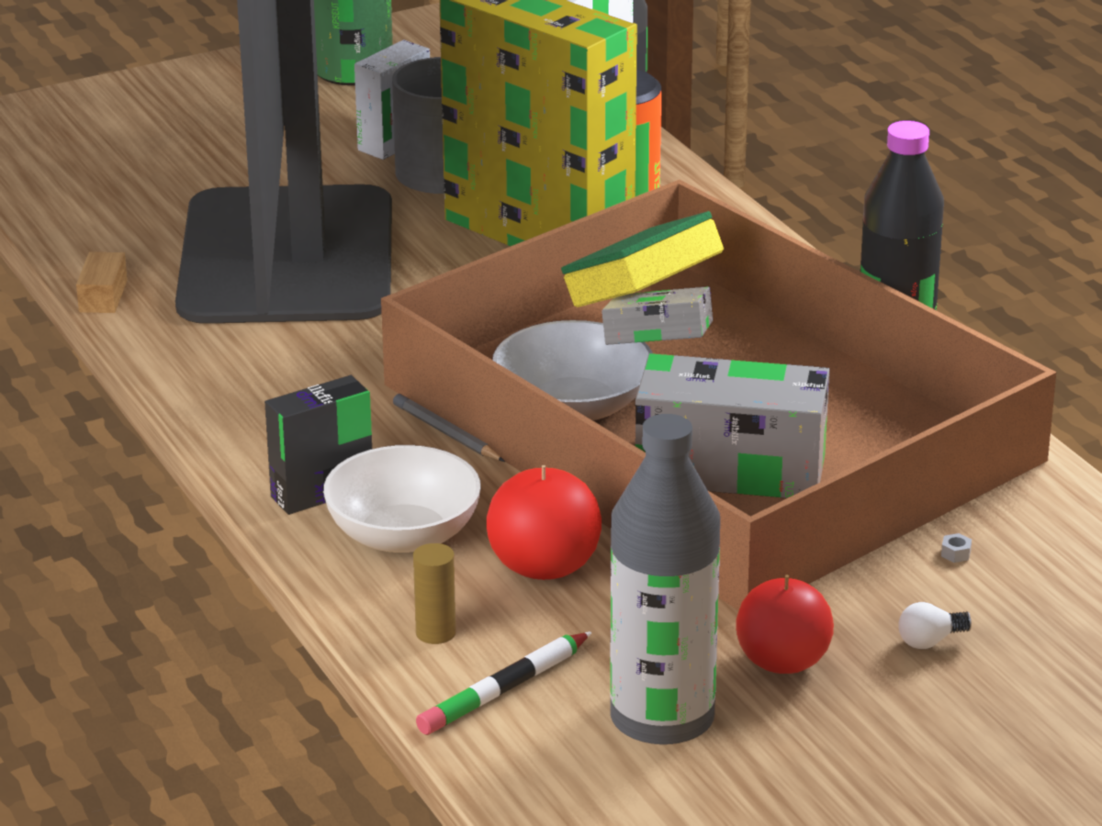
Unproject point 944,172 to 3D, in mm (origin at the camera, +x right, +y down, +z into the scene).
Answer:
(520, -319, 4003)

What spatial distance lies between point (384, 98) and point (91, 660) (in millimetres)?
780

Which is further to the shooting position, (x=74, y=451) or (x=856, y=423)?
(x=74, y=451)

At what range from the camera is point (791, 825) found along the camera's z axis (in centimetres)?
184.5

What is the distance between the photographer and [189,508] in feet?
10.876

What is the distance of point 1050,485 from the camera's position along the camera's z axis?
7.124ft

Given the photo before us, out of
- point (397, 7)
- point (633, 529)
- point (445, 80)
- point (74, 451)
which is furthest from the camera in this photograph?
point (397, 7)

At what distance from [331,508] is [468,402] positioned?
174 mm

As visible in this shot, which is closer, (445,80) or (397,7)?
(445,80)

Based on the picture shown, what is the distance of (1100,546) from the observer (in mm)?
2104

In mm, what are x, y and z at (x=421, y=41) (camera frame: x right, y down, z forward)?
(-121, -347, 2832)

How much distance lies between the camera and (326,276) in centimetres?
242.1

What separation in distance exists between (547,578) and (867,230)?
0.407m

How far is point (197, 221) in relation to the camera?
8.212 feet

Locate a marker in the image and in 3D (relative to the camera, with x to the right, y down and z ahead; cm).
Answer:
(499, 683), at (-3.3, 17.4, 195.0)

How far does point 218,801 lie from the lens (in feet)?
9.447

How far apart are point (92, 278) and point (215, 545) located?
2.952ft

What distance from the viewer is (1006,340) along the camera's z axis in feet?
11.880

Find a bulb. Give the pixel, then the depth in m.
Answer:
[930, 624], 1.982 m
